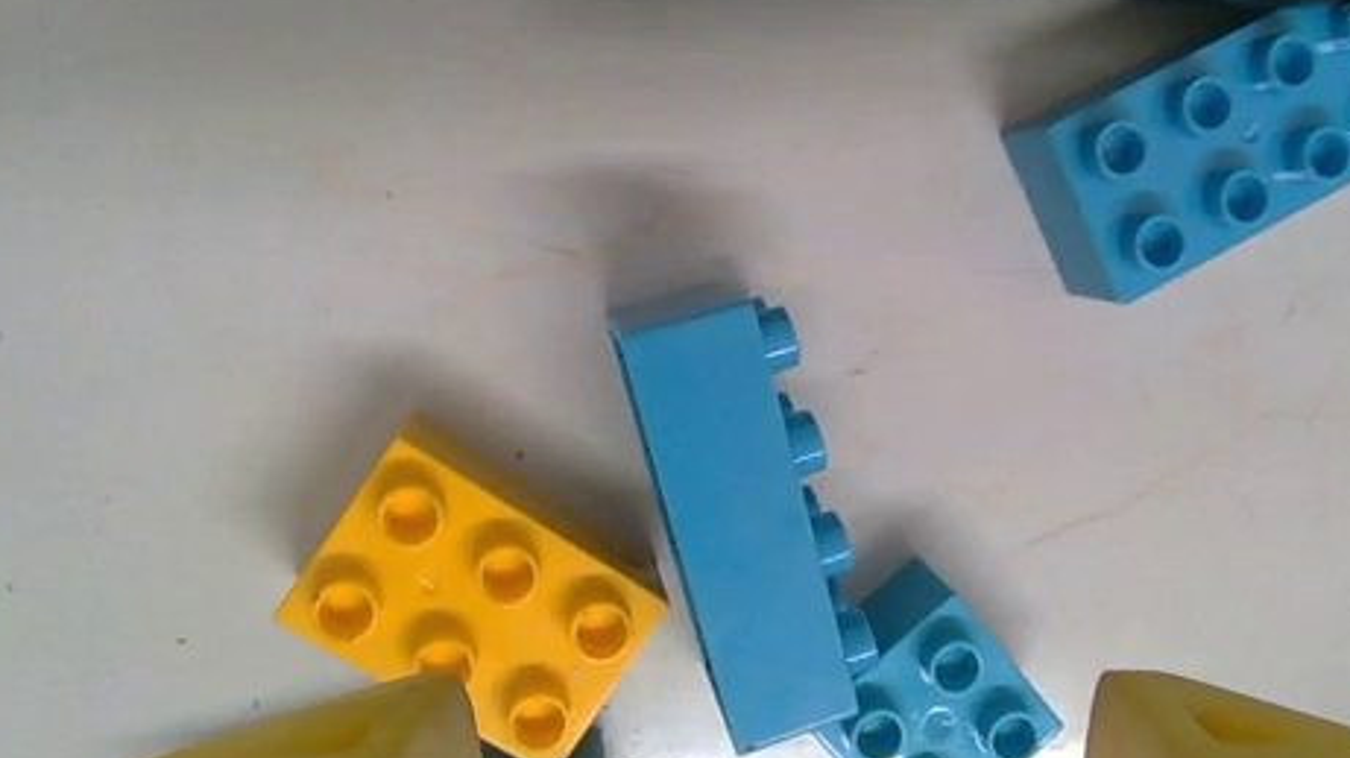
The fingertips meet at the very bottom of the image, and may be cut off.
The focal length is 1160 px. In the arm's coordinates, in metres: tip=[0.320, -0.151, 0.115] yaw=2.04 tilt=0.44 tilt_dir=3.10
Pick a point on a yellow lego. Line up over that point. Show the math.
Yellow lego: at (431, 578)
Going straight down, the gripper lands at: (670, 527)
Offset right in the image ≈ -0.033 m
Offset up in the image ≈ -0.008 m
Image right, in the arm's axes = (cos(yaw), sin(yaw)) = (cos(2.04), sin(2.04)) = (-0.452, 0.892)
Image up, in the arm's axes = (-sin(yaw), cos(yaw)) = (-0.892, -0.452)
Move = offset right * image right + offset up * image up = -0.033 * (-0.452, 0.892) + (-0.008) * (-0.892, -0.452) = (0.022, -0.026) m
Target = tip + move = (0.320, -0.151) + (0.022, -0.026) = (0.342, -0.177) m
Distance to move = sqrt(0.022^2 + (-0.026)^2) = 0.034 m
Lined up before moving (within 0.02 m)? 0.034 >= 0.02, so no
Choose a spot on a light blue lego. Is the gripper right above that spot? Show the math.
Light blue lego: at (953, 718)
Going straight down, the gripper lands at: (670, 527)
Offset right in the image ≈ 0.046 m
Offset up in the image ≈ -0.037 m
Image right, in the arm's axes = (cos(yaw), sin(yaw)) = (cos(2.04), sin(2.04)) = (-0.452, 0.892)
Image up, in the arm's axes = (-sin(yaw), cos(yaw)) = (-0.892, -0.452)
Move = offset right * image right + offset up * image up = 0.046 * (-0.452, 0.892) + (-0.037) * (-0.892, -0.452) = (0.012, 0.058) m
Target = tip + move = (0.320, -0.151) + (0.012, 0.058) = (0.332, -0.093) m
Distance to move = sqrt(0.012^2 + 0.058^2) = 0.059 m
Lined up (within 0.02 m)? 0.059 >= 0.02, so no
